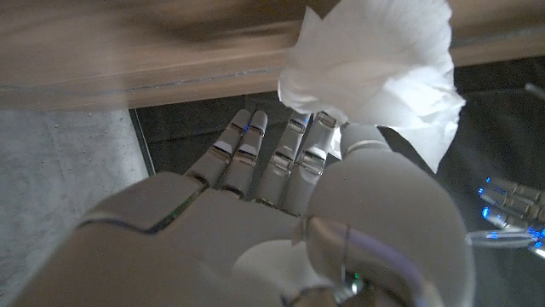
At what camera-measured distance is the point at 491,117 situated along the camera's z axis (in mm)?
522

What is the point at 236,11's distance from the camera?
9.8cm

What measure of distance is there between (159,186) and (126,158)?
73.0 cm

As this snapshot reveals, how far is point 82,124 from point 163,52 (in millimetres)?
573

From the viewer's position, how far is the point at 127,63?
6.09 inches

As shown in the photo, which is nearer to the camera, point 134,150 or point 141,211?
point 141,211

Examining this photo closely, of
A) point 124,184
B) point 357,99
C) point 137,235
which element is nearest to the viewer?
point 137,235

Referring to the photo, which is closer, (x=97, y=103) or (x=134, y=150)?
(x=97, y=103)

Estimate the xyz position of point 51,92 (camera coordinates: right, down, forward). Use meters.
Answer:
(-0.269, -0.075, 0.228)

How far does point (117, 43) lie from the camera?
12.0 centimetres

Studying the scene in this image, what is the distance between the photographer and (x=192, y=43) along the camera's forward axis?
0.128 meters

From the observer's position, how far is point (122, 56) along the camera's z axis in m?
0.141

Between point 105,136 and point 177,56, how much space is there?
60.8cm

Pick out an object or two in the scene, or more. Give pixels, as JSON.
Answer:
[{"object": "tissue", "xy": [374, 69]}]

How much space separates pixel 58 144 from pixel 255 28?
2.017 feet

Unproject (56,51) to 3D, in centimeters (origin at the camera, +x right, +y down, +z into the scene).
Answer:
(-14.5, -6.6, 12.5)

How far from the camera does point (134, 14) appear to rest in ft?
0.312

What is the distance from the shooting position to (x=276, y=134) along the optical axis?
23.08 inches
